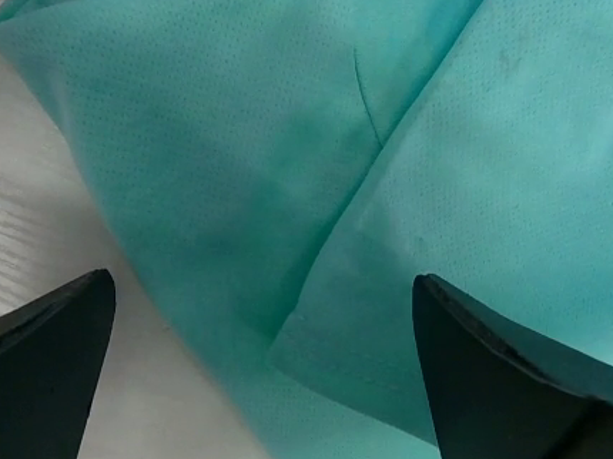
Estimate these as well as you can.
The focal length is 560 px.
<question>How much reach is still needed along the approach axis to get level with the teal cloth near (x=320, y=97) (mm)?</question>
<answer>40 mm</answer>
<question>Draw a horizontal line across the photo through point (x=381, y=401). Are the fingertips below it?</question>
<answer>no</answer>
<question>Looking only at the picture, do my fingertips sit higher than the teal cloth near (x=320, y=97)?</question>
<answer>no</answer>
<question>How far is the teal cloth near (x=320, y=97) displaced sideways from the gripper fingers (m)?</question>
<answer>0.014 m to the right</answer>
